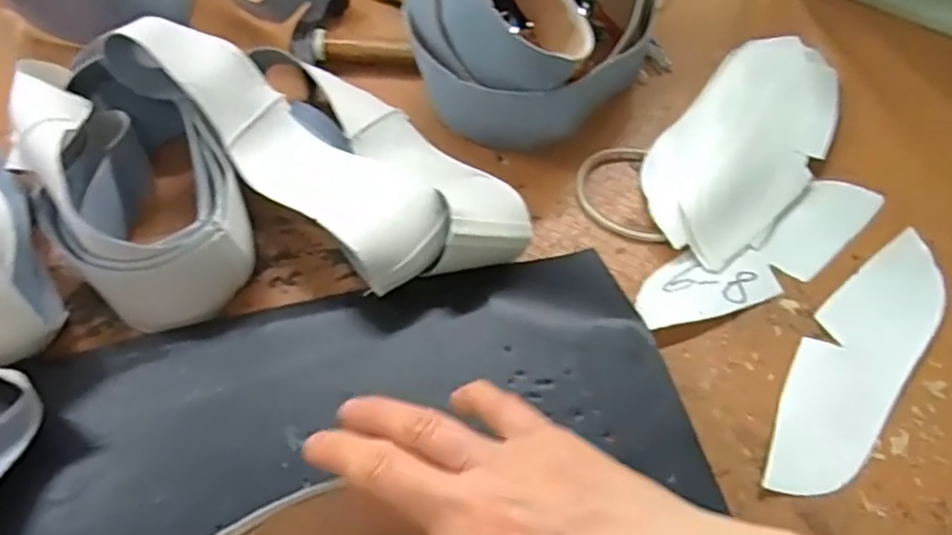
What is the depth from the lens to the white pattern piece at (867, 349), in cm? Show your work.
Opposite edges: (913, 228), (771, 491)
Real size across the line of sight ~ 17.8 cm
Apparent size = sqrt((913 - 771)**2 + (491 - 228)**2) = 299 px
Focal length ~ 680 px
Depth = focal length * real size / apparent size = 680 * 17.8 / 299 = 40.5 cm
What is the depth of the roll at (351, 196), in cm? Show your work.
Opposite edges: (132, 22), (490, 264)
Real size across the line of sight ~ 28.5 cm
Apparent size = sqrt((490 - 132)**2 + (264 - 22)**2) = 432 px
Depth = focal length * real size / apparent size = 680 * 28.5 / 432 = 44.9 cm
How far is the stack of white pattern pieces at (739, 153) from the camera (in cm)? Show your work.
Opposite edges: (823, 55), (668, 241)
Real size across the line of sight ~ 17.5 cm
Apparent size = sqrt((823 - 668)**2 + (241 - 55)**2) = 242 px
Depth = focal length * real size / apparent size = 680 * 17.5 / 242 = 49.2 cm
